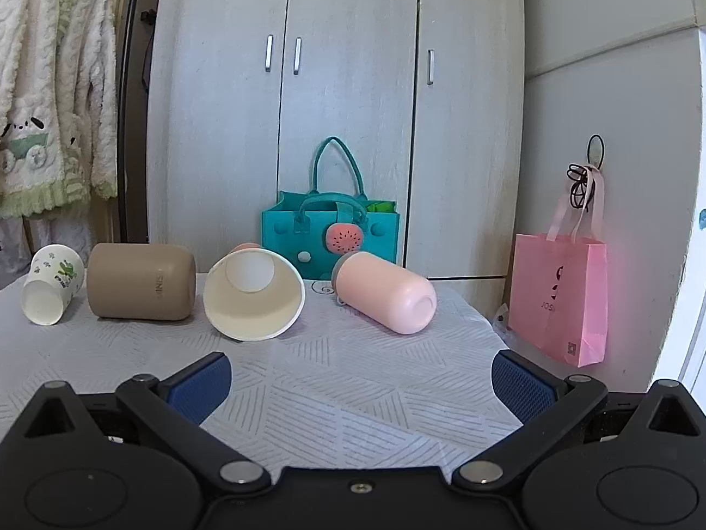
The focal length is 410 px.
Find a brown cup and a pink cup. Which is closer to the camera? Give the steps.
Brown cup: at (141, 281), depth ≈ 32.5 cm
Pink cup: at (385, 292), depth ≈ 37.5 cm
Comparison: 32.5 < 37.5
Closer: brown cup
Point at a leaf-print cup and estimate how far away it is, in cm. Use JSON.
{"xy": [53, 284], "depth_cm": 30.7}
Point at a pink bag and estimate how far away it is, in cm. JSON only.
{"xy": [559, 298], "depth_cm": 79.9}
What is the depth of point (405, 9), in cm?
90.9
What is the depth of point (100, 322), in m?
0.334
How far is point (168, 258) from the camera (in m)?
0.342
